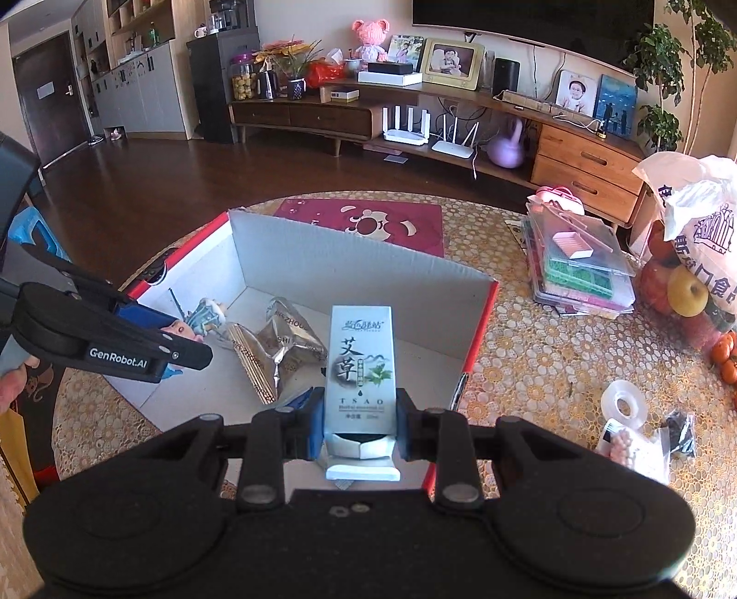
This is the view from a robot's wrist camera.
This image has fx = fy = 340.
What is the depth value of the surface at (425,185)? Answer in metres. 1.63
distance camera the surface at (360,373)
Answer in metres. 0.14
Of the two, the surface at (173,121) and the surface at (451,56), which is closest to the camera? surface at (451,56)
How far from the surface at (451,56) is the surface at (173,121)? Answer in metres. 2.46
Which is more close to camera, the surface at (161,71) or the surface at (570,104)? surface at (570,104)
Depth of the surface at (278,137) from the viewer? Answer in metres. 2.25
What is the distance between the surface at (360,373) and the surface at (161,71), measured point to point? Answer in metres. 3.38
